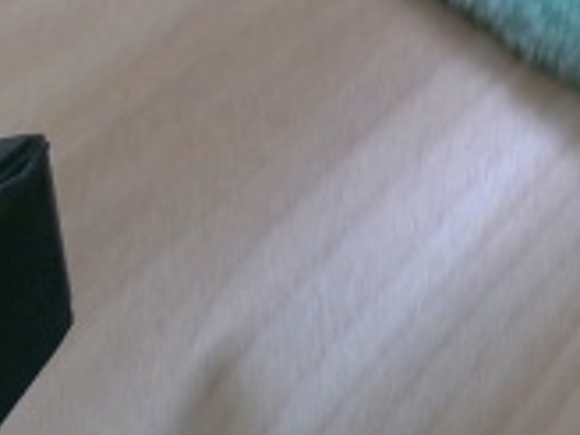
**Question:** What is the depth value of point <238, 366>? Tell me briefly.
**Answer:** Approximately 13.4 centimeters.

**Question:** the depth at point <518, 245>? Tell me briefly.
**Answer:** 13.4 centimeters from the camera.

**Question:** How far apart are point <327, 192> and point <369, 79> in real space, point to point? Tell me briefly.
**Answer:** Close to 2.6 centimeters.

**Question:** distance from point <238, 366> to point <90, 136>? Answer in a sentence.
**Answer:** That's roughly 5.6 centimeters.

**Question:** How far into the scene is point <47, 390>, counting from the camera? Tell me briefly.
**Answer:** Approximately 13.7 centimeters.

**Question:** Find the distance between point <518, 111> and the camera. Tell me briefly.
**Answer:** Estimated at 14.4 centimeters.

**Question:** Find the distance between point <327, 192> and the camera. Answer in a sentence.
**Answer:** It's roughly 14.4 centimeters from the lens.

